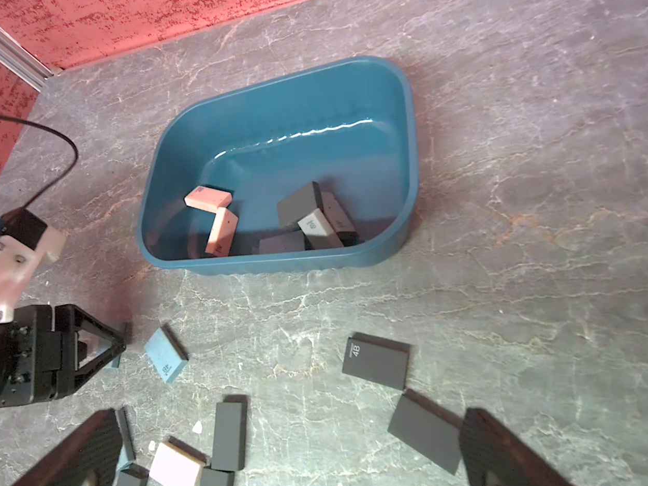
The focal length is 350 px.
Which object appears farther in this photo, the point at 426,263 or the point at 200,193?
the point at 200,193

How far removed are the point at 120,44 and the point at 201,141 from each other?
382 mm

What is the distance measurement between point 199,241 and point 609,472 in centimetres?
34.4

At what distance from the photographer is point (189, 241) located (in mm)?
351

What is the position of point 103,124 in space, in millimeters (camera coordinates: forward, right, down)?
(492, -337, -167)

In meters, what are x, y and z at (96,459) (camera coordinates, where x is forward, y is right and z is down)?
(0.082, -0.057, 0.050)

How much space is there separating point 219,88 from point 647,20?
41.5 centimetres

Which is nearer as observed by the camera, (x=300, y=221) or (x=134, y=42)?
(x=300, y=221)

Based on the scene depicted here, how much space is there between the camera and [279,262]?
0.839 feet

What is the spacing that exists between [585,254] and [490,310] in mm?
70

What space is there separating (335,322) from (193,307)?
145mm

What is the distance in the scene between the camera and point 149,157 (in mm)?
433

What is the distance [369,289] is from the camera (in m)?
0.290

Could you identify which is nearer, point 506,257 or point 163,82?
point 506,257

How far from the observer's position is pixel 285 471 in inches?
10.28

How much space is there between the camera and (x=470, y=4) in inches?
14.14

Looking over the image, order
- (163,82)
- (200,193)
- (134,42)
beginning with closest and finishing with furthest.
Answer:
1. (200,193)
2. (163,82)
3. (134,42)

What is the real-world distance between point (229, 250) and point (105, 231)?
0.642 feet

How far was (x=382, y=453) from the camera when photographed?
0.816ft

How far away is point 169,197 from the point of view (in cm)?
33.7

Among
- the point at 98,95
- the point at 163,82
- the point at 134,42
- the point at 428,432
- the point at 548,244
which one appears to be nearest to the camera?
the point at 428,432

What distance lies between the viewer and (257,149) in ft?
1.222

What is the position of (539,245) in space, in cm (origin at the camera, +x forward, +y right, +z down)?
(26.6, 15.1, 0.1)
